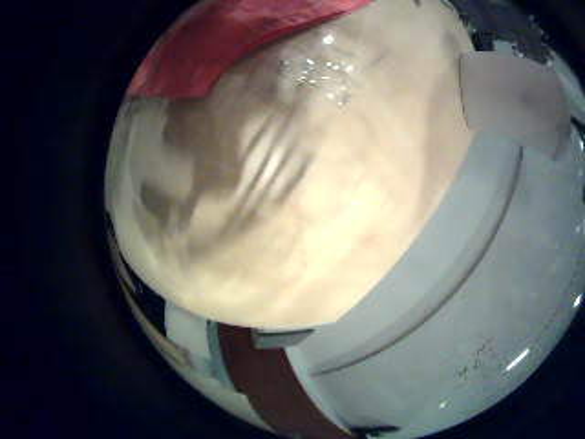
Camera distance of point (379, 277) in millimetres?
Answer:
250 millimetres
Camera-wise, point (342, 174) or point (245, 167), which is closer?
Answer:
point (245, 167)
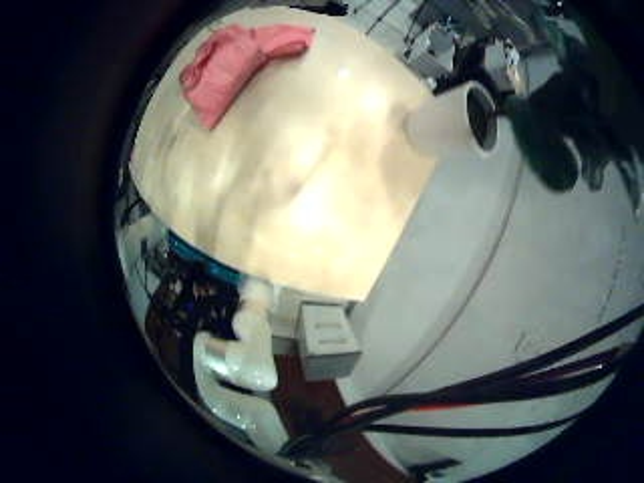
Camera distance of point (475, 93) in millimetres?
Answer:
283 millimetres
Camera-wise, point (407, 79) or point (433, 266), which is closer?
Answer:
point (407, 79)
